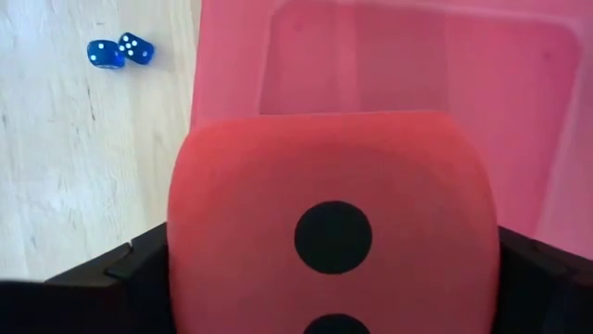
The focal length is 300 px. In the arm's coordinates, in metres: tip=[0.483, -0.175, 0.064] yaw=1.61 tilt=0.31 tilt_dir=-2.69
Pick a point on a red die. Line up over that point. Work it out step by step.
Red die: at (331, 223)
Where the gripper would land: (324, 217)
Error right in the picture ≈ 0.003 m
Error up in the picture ≈ 0.010 m
Picture right, in the arm's axes = (cos(yaw), sin(yaw)) = (cos(1.61), sin(1.61)) = (-0.039, 0.999)
Picture up, in the arm's axes = (-sin(yaw), cos(yaw)) = (-0.999, -0.039)
Move = error right * picture right + error up * picture up = 0.003 * (-0.039, 0.999) + 0.010 * (-0.999, -0.039) = (-0.010, 0.003) m
Target = tip + move = (0.483, -0.175) + (-0.010, 0.003) = (0.473, -0.172) m
Distance to move = sqrt((-0.010)^2 + 0.003^2) = 0.010 m
Lined up to begin with (within 0.02 m)? 0.010 < 0.02, so yes
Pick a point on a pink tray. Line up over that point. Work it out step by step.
Pink tray: at (418, 64)
Where the gripper would land: (324, 217)
Error right in the picture ≈ 0.049 m
Error up in the picture ≈ 0.070 m
Picture right, in the arm's axes = (cos(yaw), sin(yaw)) = (cos(1.61), sin(1.61)) = (-0.039, 0.999)
Picture up, in the arm's axes = (-sin(yaw), cos(yaw)) = (-0.999, -0.039)
Move = error right * picture right + error up * picture up = 0.049 * (-0.039, 0.999) + 0.070 * (-0.999, -0.039) = (-0.072, 0.046) m
Target = tip + move = (0.483, -0.175) + (-0.072, 0.046) = (0.411, -0.129) m
Distance to move = sqrt((-0.072)^2 + 0.046^2) = 0.085 m
Lined up to begin with (within 0.02 m)? 0.085 >= 0.02, so no
